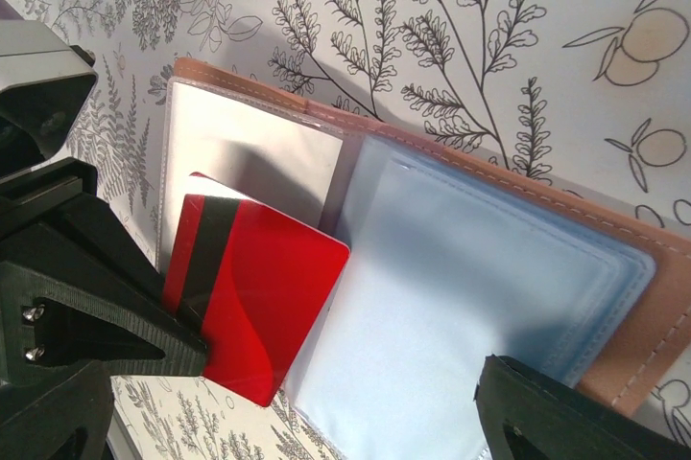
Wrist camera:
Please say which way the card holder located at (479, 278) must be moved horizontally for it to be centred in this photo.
Left
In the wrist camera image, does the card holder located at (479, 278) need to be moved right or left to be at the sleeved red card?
Left
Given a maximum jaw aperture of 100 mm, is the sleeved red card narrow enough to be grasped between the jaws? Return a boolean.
True
